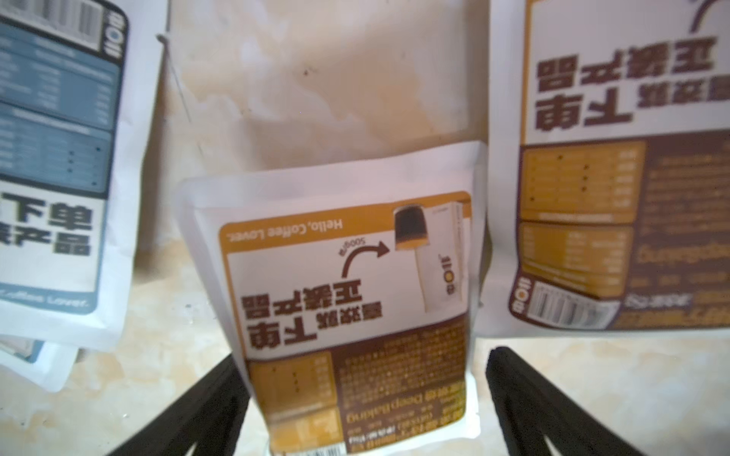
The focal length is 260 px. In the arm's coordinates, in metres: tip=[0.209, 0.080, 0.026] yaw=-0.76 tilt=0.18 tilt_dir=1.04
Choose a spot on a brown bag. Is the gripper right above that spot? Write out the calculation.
Brown bag: pixel (356, 296)
Spot straight below the gripper: (369, 369)
Error right in the picture ≈ -0.004 m
Error up in the picture ≈ 0.035 m
Picture right, in the arm's axes = (cos(yaw), sin(yaw)) = (cos(-0.76), sin(-0.76)) = (0.725, -0.689)
Picture up, in the arm's axes = (-sin(yaw), cos(yaw)) = (0.689, 0.725)
Move = error right · picture right + error up · picture up = -0.004 · (0.725, -0.689) + 0.035 · (0.689, 0.725) = (0.021, 0.028) m
Goal = tip + move = (0.209, 0.080) + (0.021, 0.028) = (0.230, 0.108) m
Distance to move = √(0.021² + 0.028²) = 0.035 m
Lined up (within 0.02 m)? 0.035 ≥ 0.02, so no
